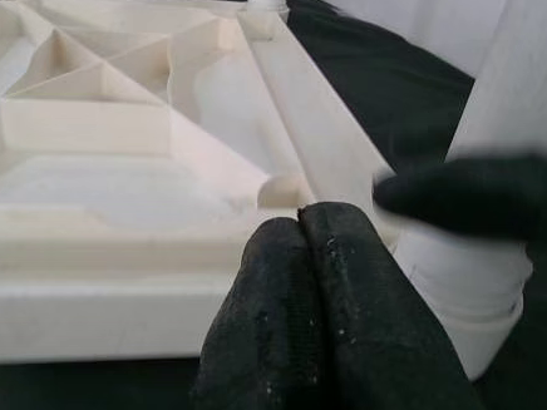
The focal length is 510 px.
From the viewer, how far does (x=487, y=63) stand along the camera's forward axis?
156 mm

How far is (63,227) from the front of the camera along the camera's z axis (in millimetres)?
174

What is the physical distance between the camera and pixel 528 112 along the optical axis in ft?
0.484

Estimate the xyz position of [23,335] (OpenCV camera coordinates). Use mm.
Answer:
(-89, 47, 185)

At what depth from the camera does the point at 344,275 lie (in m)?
0.070

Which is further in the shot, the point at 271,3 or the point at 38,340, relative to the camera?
the point at 271,3

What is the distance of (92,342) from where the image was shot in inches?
7.35

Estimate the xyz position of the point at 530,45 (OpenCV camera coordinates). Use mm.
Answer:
(73, -45, 144)

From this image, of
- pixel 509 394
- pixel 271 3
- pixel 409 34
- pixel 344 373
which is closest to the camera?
pixel 344 373

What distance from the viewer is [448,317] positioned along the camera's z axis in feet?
0.640

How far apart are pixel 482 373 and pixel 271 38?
13.39 inches

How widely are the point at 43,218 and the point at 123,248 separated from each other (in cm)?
2.9

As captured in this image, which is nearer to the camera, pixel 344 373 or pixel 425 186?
pixel 344 373

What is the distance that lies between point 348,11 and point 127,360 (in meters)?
0.678

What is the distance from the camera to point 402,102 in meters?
0.457

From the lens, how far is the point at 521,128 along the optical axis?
0.150 meters

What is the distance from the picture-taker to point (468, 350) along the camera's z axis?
0.200m

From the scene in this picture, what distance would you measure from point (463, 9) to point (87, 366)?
54.2 cm

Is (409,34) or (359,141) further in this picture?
(409,34)

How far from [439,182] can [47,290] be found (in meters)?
0.133

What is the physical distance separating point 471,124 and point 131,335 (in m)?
0.138

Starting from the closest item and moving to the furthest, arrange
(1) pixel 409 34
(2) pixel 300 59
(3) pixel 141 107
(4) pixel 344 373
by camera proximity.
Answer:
1. (4) pixel 344 373
2. (3) pixel 141 107
3. (2) pixel 300 59
4. (1) pixel 409 34

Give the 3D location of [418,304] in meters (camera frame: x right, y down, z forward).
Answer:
(0.019, 0.013, 0.067)
